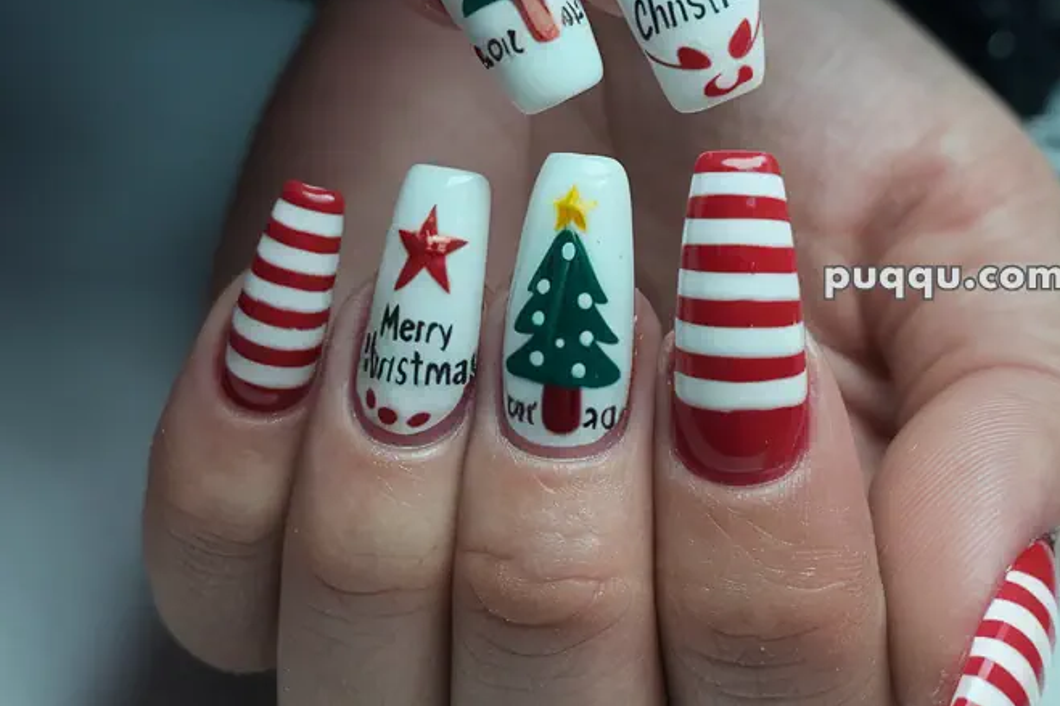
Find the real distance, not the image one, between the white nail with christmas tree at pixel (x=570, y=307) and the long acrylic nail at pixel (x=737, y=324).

12 mm

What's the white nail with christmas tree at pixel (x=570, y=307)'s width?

9 mm

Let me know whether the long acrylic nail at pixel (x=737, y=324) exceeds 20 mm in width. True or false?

false

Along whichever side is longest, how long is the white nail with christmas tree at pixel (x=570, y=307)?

22 mm

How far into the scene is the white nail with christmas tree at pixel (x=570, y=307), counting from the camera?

156 mm

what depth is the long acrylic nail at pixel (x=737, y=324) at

153 mm

